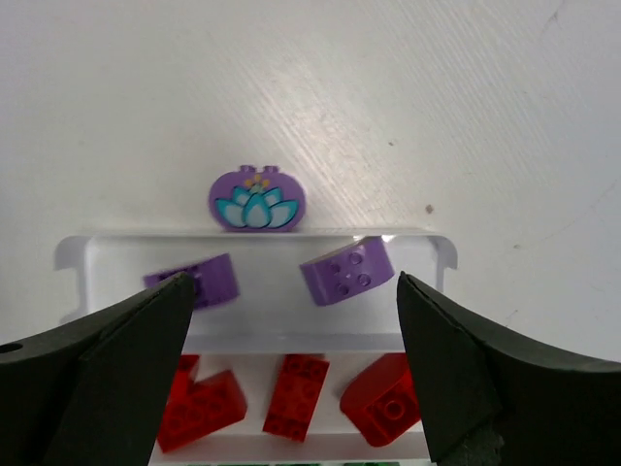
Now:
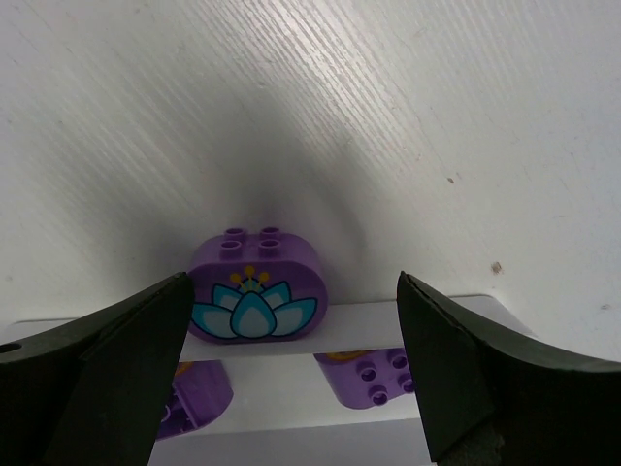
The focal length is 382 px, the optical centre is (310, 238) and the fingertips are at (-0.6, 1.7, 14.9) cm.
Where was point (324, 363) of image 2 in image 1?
[303, 269]
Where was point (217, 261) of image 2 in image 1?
[237, 171]
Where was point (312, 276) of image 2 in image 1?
[297, 183]
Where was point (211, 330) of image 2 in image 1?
[229, 220]
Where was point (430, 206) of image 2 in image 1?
[378, 161]
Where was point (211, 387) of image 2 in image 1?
[223, 279]
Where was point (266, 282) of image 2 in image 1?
[267, 187]
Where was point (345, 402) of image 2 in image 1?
[318, 301]
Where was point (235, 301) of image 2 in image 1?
[246, 199]
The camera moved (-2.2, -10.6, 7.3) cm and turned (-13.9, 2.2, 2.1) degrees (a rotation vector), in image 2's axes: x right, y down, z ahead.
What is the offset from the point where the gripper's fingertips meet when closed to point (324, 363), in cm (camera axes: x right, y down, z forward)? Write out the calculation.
Same point in image 1: (303, 269)
Lens distortion: small
Corrected for the turn = (303, 269) rotated by (13.9, -2.2, -2.1) degrees = (288, 176)
Disparity in y = 176 - 363 = -187 px
Pixels from centre = 176 - 238 = -62 px
Depth = (focal length × move down - pixels from centre × move ahead) / disparity = (382 × (-10.6) - (-62) × 7.3) / (-187) = (-4049.2 - (-452.6)) / (-187) = -3596.6 / (-187) = 19.2 cm
Right of the camera = (x - centre x) × depth / focal length = (324 - 310) × 19.2 / 382 = 0.7 cm
Down from the camera = (y - centre y) × depth / focal length = (363 - 238) × 19.2 / 382 = 6.3 cm
Offset = (right, down, depth) - fingertips = (0.7, 6.3, 19.2) - (-0.6, 1.7, 14.9) = (1.3, 4.6, 4.3) cm
If I closed now, would that point be between the fingertips? no
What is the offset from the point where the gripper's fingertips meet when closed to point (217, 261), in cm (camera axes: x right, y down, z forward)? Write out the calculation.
Same point in image 1: (237, 171)
Lens distortion: small
Corrected for the turn = (237, 171) rotated by (13.9, -2.2, -2.1) degrees = (211, 71)
Disparity in y = 71 - 261 = -190 px
Pixels from centre = 71 - 238 = -167 px
Depth = (focal length × move down - pixels from centre × move ahead) / disparity = (382 × (-10.6) - (-167) × 7.3) / (-190) = (-4049.2 - (-1219.1)) / (-190) = -2830.1 / (-190) = 14.9 cm
Right of the camera = (x - centre x) × depth / focal length = (217 - 310) × 14.9 / 382 = -3.6 cm
Down from the camera = (y - centre y) × depth / focal length = (261 - 238) × 14.9 / 382 = 0.9 cm
Offset = (right, down, depth) - fingertips = (-3.6, 0.9, 14.9) - (-0.6, 1.7, 14.9) = (-3.0, -0.8, 0.0) cm
If I closed now, would that point be between the fingertips? maybe
